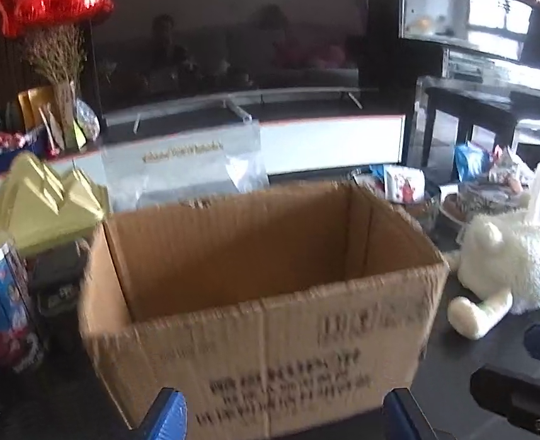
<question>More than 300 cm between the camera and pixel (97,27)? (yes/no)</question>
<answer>No.</answer>
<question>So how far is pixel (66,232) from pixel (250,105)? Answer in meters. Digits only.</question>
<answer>1.351</answer>
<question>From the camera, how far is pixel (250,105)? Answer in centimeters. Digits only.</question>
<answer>166.1</answer>
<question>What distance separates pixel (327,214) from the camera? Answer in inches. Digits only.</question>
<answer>14.3</answer>
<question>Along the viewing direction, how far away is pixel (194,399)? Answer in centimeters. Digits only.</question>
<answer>22.8</answer>
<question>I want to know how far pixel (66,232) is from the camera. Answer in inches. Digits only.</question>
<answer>16.6</answer>
